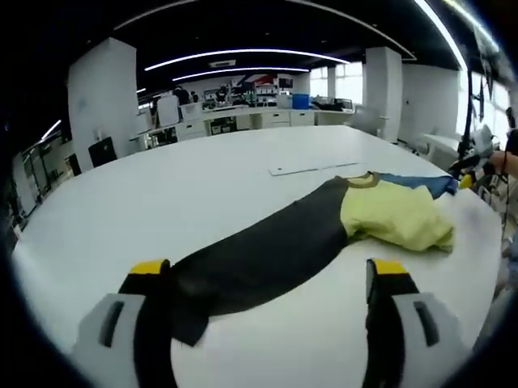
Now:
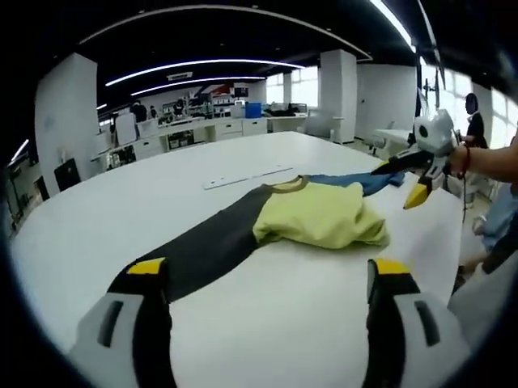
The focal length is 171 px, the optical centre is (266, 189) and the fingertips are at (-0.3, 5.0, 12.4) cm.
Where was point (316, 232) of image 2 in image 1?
[404, 232]
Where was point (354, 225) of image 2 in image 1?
[436, 228]
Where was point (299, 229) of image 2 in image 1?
[389, 228]
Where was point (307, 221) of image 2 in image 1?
[396, 220]
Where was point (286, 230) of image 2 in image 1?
[375, 228]
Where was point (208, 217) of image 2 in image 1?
[283, 207]
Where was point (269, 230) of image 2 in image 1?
[359, 227]
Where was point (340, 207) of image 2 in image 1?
[421, 209]
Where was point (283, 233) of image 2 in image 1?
[372, 231]
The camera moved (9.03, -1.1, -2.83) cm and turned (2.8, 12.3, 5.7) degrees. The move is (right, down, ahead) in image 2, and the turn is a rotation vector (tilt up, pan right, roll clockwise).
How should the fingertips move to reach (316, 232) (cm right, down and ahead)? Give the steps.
In image 1: (404, 232)
Lens distortion: too large to triangulate
Depth ≈ 24.5 cm
Right of the camera ≈ 7.4 cm
Down from the camera ≈ 6.5 cm
From the fingertips = (right, down, depth) - fingertips = (7.4, 6.5, 24.5) - (-0.3, 5.0, 12.4) = (7.7, 1.5, 12.1) cm
Between the fingers? no
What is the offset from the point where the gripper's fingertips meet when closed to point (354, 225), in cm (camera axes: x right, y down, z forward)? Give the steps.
In image 1: (436, 228)
Lens distortion: too large to triangulate
Depth ≈ 23.1 cm
Right of the camera ≈ 13.4 cm
Down from the camera ≈ 5.6 cm
From the fingertips = (right, down, depth) - fingertips = (13.4, 5.6, 23.1) - (-0.3, 5.0, 12.4) = (13.7, 0.6, 10.7) cm
Between the fingers? no
